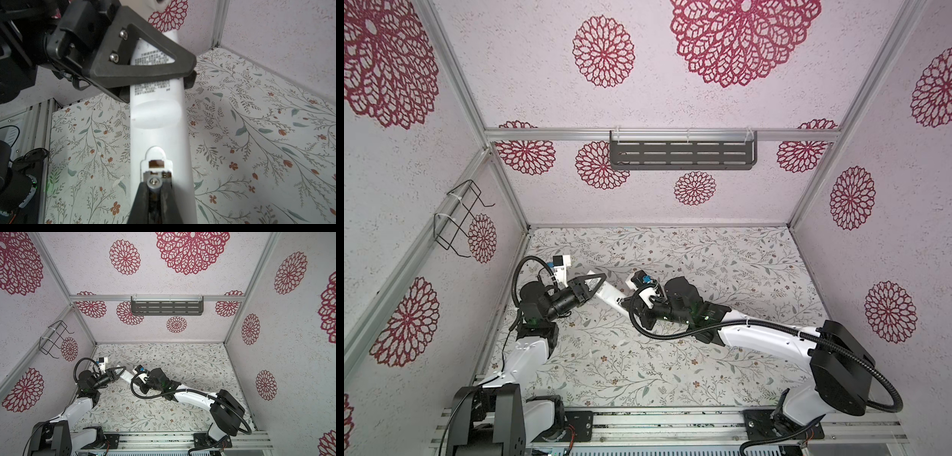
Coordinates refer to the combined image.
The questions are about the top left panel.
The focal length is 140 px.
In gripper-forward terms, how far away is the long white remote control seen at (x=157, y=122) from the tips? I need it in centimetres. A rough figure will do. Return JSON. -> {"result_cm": 3}
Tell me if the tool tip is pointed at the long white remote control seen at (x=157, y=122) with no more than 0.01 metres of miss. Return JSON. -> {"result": false}
